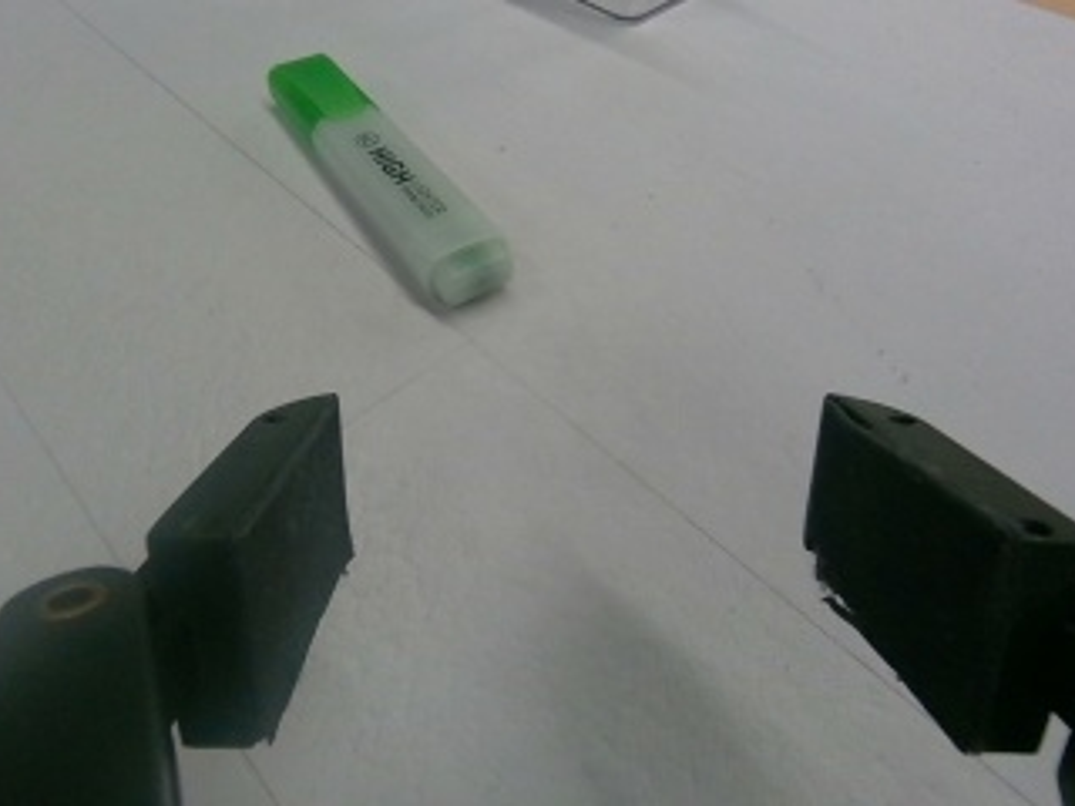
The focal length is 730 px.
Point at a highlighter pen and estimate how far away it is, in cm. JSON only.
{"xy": [421, 219], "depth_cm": 19.4}
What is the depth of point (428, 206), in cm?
19.6
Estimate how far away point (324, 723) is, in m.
0.133
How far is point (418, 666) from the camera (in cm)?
14.0
